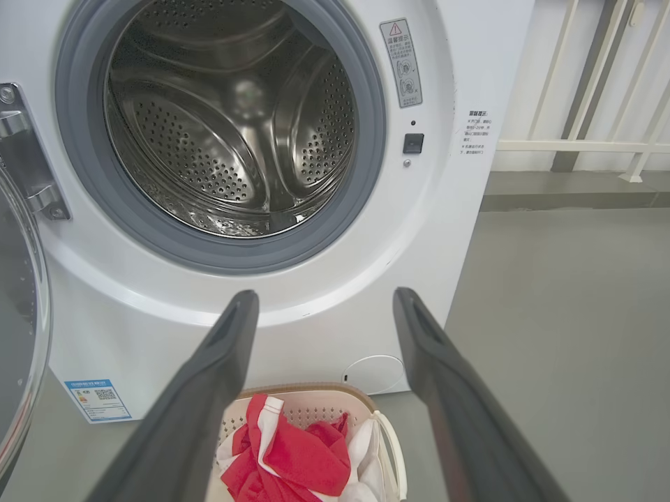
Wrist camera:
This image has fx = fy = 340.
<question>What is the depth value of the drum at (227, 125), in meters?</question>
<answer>About 0.672 meters.</answer>
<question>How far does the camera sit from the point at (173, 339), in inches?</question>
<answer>About 18.1 inches.</answer>
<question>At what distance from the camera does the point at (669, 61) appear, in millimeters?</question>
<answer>About 1256 millimeters.</answer>
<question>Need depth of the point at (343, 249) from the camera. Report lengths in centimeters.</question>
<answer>About 44.9 centimeters.</answer>
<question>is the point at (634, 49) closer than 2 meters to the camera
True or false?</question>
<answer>True.</answer>
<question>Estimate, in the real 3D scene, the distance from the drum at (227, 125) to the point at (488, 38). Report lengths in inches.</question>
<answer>About 19.6 inches.</answer>
